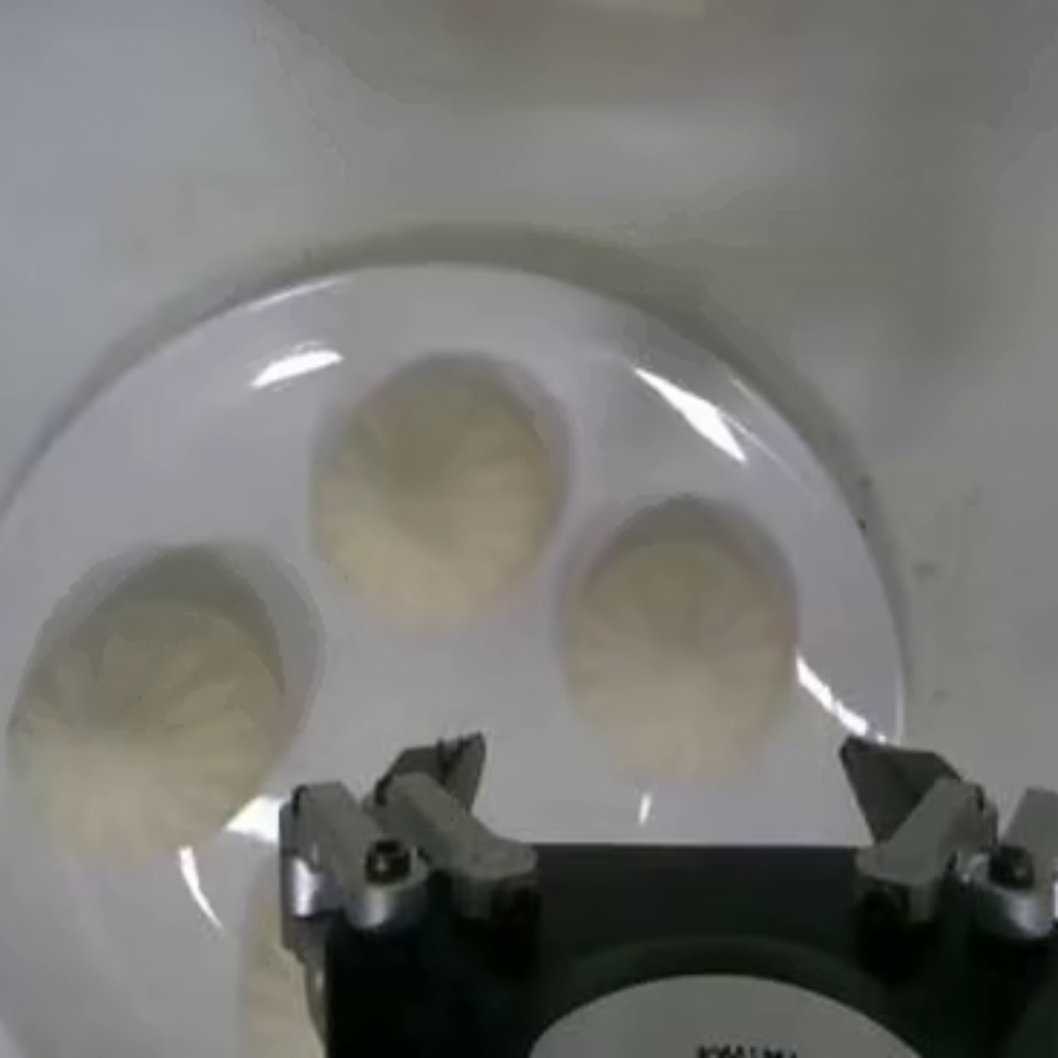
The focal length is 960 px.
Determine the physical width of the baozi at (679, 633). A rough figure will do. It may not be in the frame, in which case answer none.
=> 4 inches.
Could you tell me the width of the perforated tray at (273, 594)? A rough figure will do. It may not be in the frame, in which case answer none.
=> none
